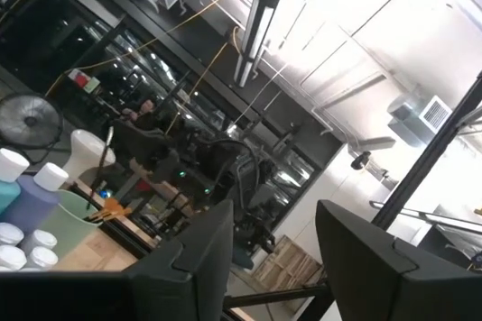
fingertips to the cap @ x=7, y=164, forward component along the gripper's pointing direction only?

15.9 cm

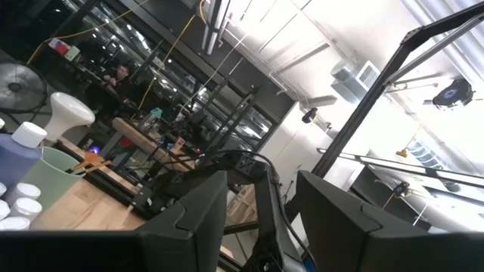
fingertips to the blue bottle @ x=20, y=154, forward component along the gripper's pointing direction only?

16.3 cm

